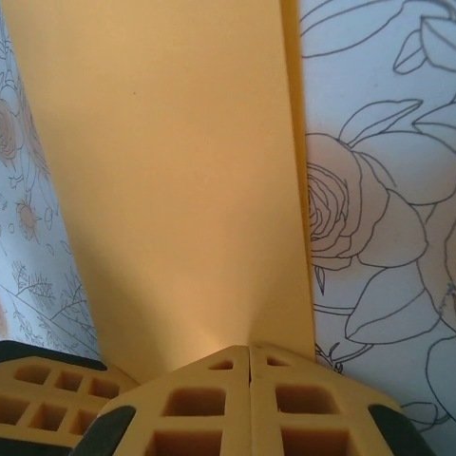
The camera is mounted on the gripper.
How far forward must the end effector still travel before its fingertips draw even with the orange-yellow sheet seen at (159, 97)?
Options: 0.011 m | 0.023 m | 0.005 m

0.023 m

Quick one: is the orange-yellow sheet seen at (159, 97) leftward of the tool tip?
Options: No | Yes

Yes

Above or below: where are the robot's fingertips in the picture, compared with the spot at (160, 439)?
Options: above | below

above

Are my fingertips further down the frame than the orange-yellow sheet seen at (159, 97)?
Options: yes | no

yes

